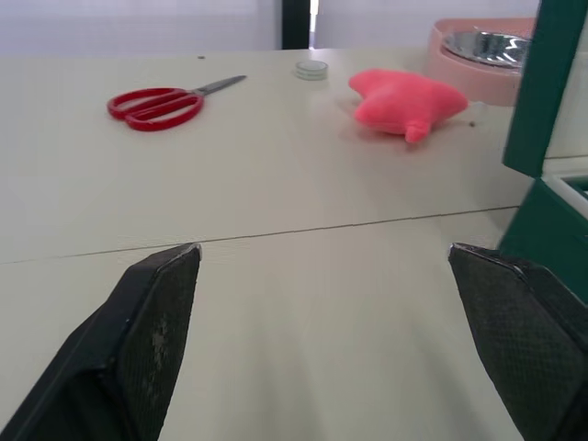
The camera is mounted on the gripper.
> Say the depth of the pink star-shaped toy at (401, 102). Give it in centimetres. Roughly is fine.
The pink star-shaped toy at (401, 102) appears at a camera distance of 32 cm.
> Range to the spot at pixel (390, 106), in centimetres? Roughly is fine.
Along the camera's viewing axis, the spot at pixel (390, 106) is 32 cm out.
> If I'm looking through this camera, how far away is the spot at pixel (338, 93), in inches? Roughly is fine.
From the viewpoint of this photo, the spot at pixel (338, 93) is 17 in away.
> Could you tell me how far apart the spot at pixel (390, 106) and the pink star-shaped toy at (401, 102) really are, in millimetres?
Measured point to point, the spot at pixel (390, 106) and the pink star-shaped toy at (401, 102) are 13 mm apart.
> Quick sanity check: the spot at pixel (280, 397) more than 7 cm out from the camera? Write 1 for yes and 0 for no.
1
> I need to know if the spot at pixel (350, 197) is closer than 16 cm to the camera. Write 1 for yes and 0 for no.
0
